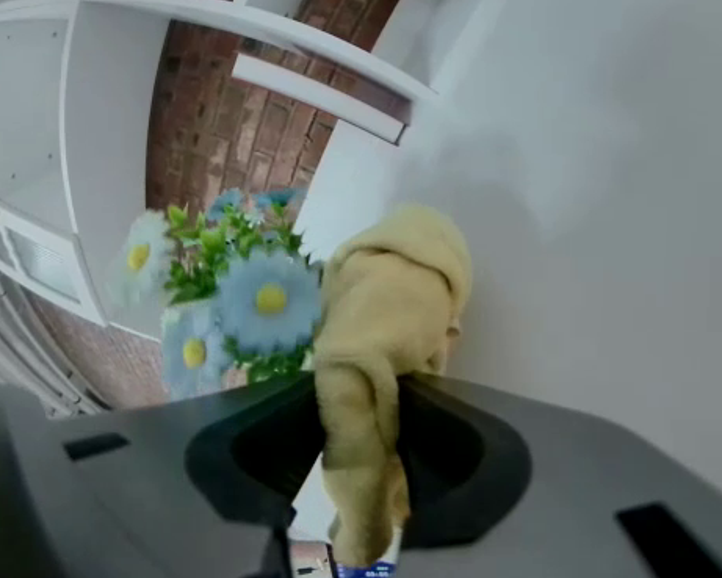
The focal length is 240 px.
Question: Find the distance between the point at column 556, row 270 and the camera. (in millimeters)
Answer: About 109 mm.

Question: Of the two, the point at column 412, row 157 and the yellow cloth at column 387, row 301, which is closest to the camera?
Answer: The yellow cloth at column 387, row 301, it seems.

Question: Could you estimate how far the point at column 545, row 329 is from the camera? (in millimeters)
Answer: Roughly 112 mm from the viewpoint.

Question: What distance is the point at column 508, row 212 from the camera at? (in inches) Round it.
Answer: About 5 in from the camera.

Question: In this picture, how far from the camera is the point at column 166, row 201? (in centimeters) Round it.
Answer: 55 cm.

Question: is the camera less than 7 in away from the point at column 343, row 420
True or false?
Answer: True.

